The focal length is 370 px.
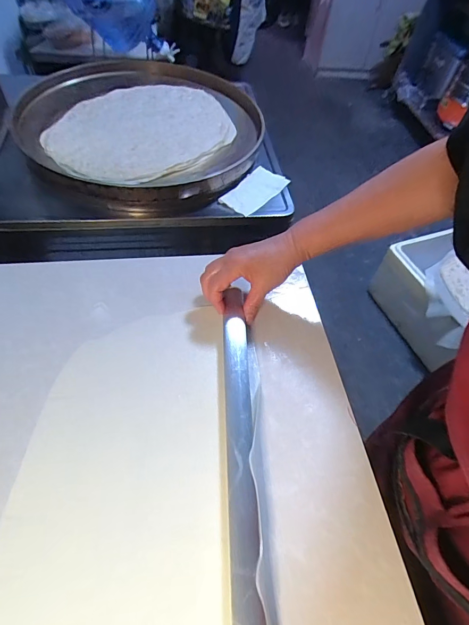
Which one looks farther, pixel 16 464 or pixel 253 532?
pixel 16 464

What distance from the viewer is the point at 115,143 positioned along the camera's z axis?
853mm

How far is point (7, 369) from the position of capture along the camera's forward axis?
1.484 ft

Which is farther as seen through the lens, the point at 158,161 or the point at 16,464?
the point at 158,161

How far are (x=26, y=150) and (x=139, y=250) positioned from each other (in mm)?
309

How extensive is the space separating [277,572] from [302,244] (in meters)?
0.359

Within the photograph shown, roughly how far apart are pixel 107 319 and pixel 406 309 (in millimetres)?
1439

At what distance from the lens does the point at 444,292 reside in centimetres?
143.8

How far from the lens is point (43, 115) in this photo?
88.5 centimetres

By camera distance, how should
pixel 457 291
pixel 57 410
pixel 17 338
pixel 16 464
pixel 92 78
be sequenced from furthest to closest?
pixel 457 291, pixel 92 78, pixel 17 338, pixel 57 410, pixel 16 464

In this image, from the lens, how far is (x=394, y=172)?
0.425 m

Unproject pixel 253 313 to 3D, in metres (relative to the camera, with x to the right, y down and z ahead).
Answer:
(0.026, 0.002, 0.508)

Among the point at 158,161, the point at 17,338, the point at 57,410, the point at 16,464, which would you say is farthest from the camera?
the point at 158,161

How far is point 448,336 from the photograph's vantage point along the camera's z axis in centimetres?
136.7

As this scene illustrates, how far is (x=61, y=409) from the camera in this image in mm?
427

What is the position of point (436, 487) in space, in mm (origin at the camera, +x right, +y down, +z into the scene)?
(187, 163, 341)

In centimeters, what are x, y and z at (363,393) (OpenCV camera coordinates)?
(53.1, 33.4, 151.1)

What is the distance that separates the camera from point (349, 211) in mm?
446

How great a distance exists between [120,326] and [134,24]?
147.0cm

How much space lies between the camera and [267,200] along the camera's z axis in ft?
2.836

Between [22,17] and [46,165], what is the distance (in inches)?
53.58

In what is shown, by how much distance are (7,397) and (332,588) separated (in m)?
0.402

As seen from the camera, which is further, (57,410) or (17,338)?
(17,338)
